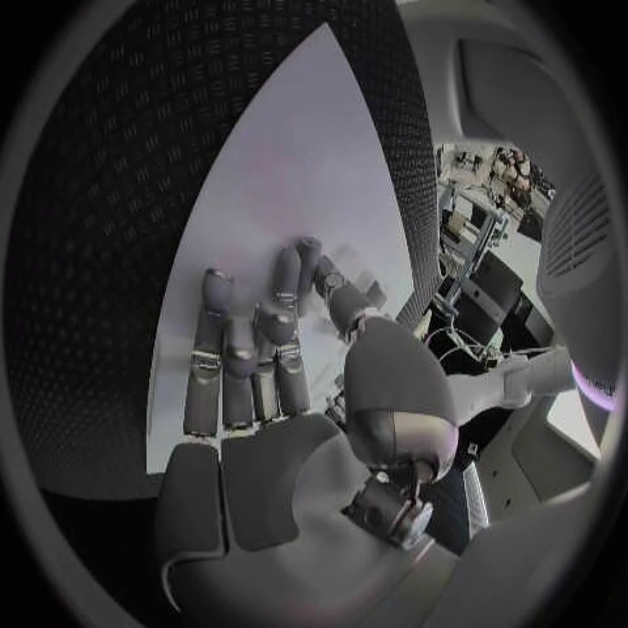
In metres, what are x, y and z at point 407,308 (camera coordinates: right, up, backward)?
(0.236, 0.009, -0.385)

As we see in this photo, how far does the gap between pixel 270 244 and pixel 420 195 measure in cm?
20.7

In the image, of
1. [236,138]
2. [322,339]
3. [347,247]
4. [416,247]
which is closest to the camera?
[236,138]

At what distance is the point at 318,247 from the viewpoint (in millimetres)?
118

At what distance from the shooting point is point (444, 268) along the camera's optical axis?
0.466 metres

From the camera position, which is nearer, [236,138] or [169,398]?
[236,138]

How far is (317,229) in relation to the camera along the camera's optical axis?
12.1 centimetres

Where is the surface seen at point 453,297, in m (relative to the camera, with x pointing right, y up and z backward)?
(0.935, 0.079, -0.919)

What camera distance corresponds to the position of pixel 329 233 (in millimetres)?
130

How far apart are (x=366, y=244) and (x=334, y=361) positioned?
158mm

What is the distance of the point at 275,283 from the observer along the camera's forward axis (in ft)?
0.402

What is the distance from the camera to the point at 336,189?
112mm

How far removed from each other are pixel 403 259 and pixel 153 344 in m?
0.296

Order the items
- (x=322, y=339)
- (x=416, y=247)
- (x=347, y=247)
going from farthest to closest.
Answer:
(x=416, y=247), (x=322, y=339), (x=347, y=247)

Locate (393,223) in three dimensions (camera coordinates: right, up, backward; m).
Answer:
(0.093, 0.080, -0.174)

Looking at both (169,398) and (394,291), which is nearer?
(169,398)

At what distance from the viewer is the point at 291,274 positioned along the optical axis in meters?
0.114

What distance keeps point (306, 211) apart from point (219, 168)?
0.059 meters

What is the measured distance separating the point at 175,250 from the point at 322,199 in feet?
0.310

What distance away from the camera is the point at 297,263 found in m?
0.114

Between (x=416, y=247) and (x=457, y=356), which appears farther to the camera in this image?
(x=457, y=356)

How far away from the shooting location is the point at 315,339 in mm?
201

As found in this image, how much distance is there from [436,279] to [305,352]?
48.4cm
